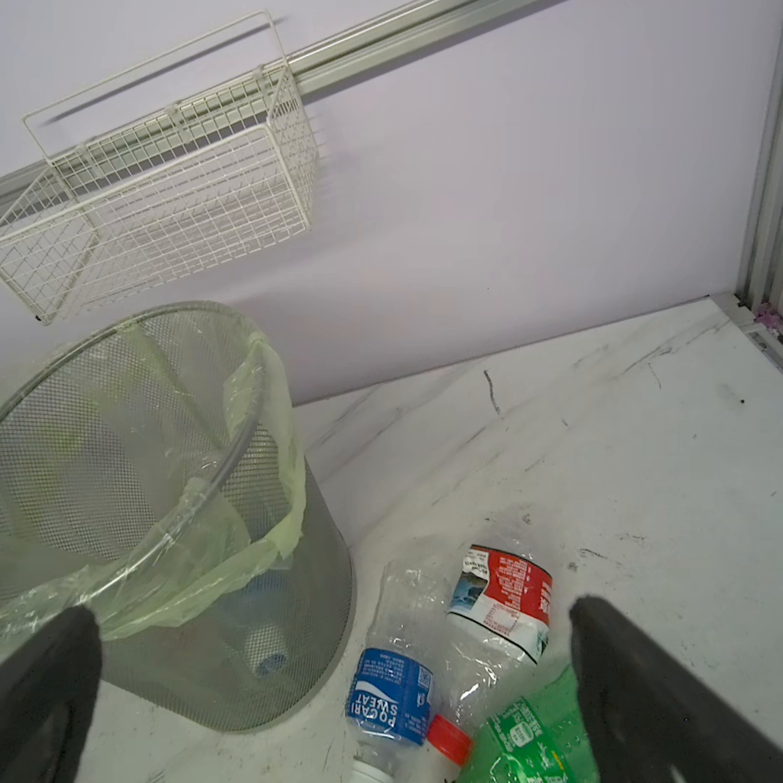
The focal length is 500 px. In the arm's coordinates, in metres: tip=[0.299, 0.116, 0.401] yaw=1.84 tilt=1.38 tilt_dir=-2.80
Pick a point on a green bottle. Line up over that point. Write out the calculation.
Green bottle: at (530, 756)
Spot straight below the gripper: below the image
Error right in the image ≈ 0.012 m
Error up in the image ≈ 0.058 m
Image right, in the arm's axes = (cos(yaw), sin(yaw)) = (cos(1.84), sin(1.84)) = (-0.266, 0.964)
Image up, in the arm's axes = (-sin(yaw), cos(yaw)) = (-0.964, -0.266)
Move = error right * image right + error up * image up = 0.012 * (-0.266, 0.964) + 0.058 * (-0.964, -0.266) = (-0.059, -0.004) m
Goal = tip + move = (0.299, 0.116) + (-0.059, -0.004) = (0.240, 0.112) m
Distance to move = sqrt((-0.059)^2 + (-0.004)^2) = 0.059 m
Already lined up (within 0.02 m)? 0.059 >= 0.02, so no
